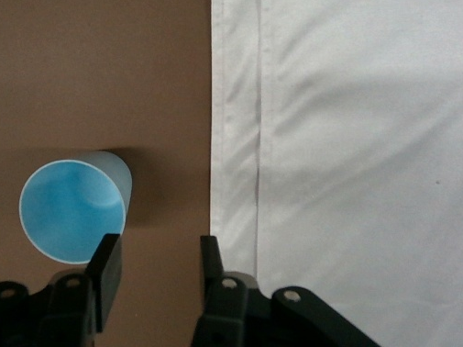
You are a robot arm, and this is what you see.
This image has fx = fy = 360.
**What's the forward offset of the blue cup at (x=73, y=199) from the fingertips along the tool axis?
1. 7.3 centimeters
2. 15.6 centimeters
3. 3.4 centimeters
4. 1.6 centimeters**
2

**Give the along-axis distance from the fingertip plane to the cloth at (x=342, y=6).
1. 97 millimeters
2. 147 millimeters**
2

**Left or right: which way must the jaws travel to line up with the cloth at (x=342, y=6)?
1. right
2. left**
1

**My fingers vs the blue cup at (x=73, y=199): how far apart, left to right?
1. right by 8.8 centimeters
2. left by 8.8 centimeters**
2

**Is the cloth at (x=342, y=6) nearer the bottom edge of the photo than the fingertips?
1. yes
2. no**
2

